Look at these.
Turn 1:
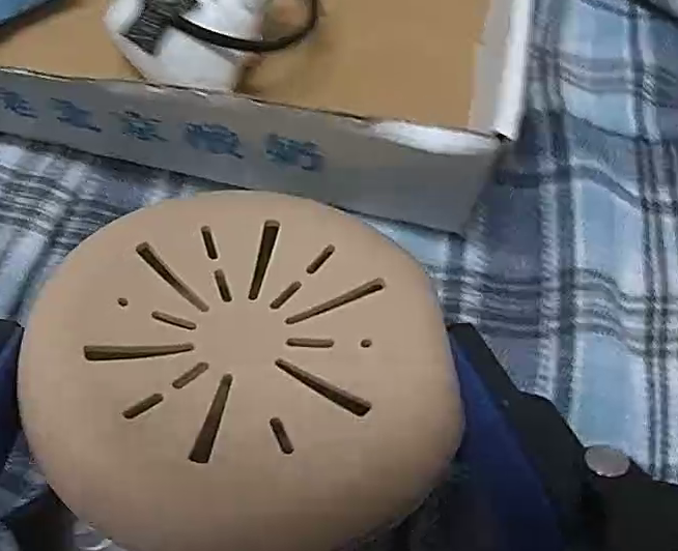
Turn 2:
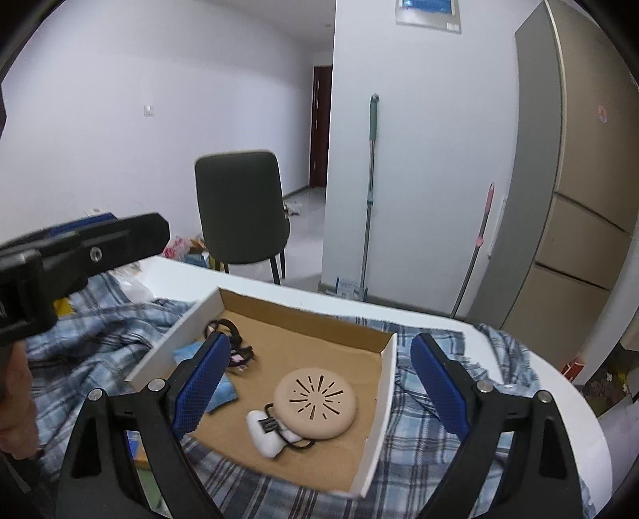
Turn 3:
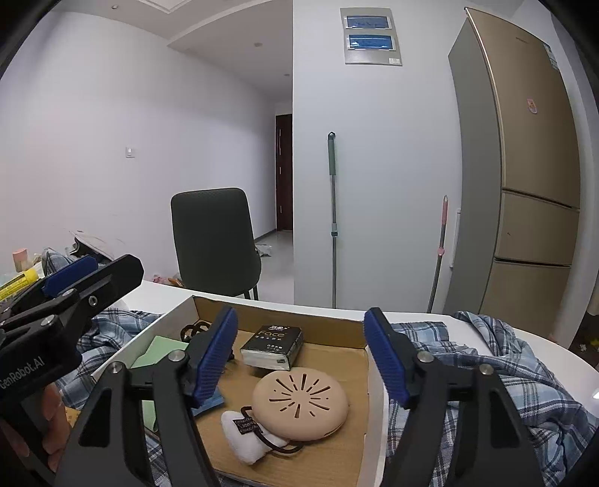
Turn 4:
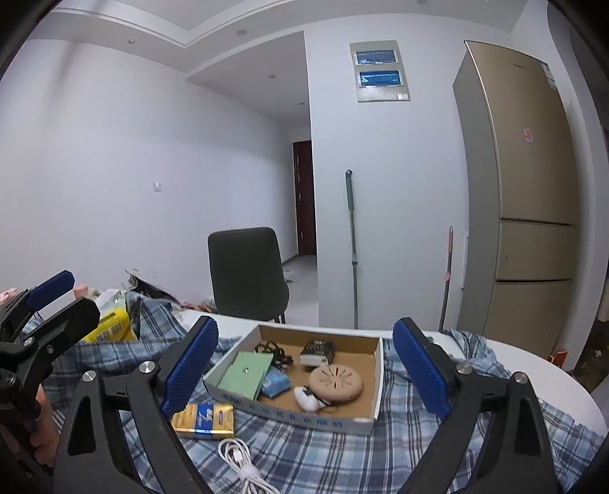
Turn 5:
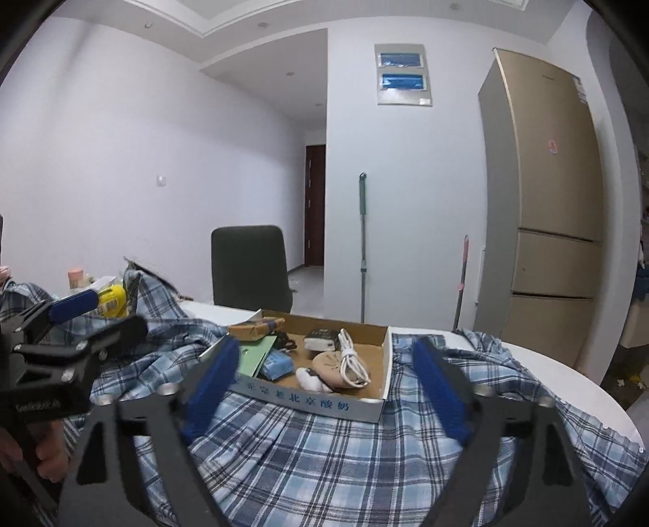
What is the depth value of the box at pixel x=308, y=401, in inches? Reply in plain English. Maybe 10.0 inches.
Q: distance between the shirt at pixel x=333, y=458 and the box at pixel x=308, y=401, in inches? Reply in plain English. Approximately 3.0 inches.
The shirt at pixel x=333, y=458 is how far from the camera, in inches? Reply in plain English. The camera is 7.7 inches from the shirt at pixel x=333, y=458.
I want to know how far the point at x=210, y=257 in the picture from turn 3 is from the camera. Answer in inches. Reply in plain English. It's about 39.5 inches away.
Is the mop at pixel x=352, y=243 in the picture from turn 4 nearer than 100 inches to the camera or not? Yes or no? yes
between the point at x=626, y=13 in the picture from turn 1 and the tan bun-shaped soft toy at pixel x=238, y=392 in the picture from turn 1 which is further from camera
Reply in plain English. The point at x=626, y=13 in the picture from turn 1 is more distant.
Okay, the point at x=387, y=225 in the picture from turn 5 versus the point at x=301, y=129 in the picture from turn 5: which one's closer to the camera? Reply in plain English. It looks like the point at x=387, y=225 in the picture from turn 5 is nearer.
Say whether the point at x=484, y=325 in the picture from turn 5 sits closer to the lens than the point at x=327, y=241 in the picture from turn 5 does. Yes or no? yes
